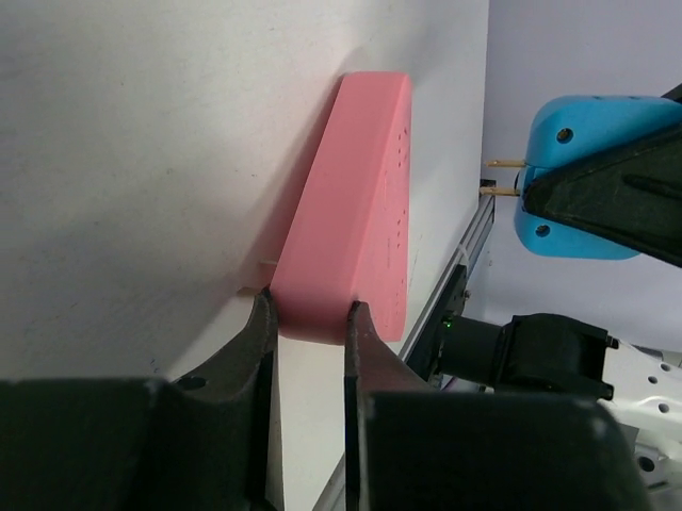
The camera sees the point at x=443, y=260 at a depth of 44 cm.
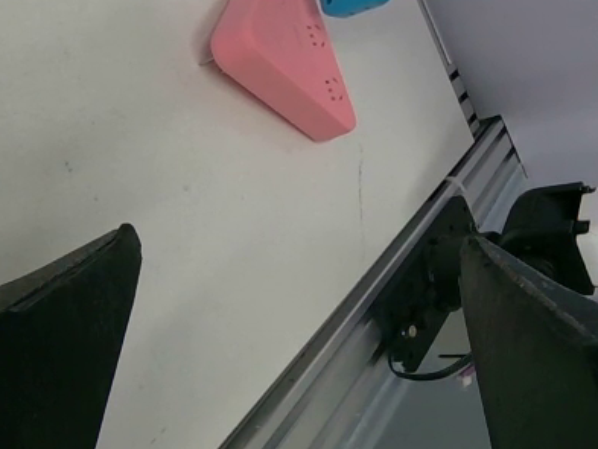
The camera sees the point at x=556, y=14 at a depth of 64 cm.
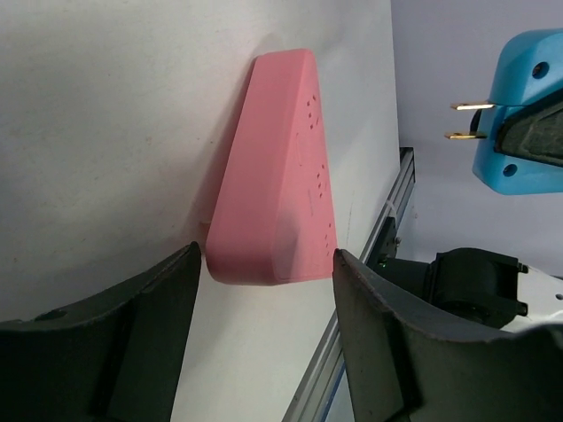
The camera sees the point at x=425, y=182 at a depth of 66 cm.
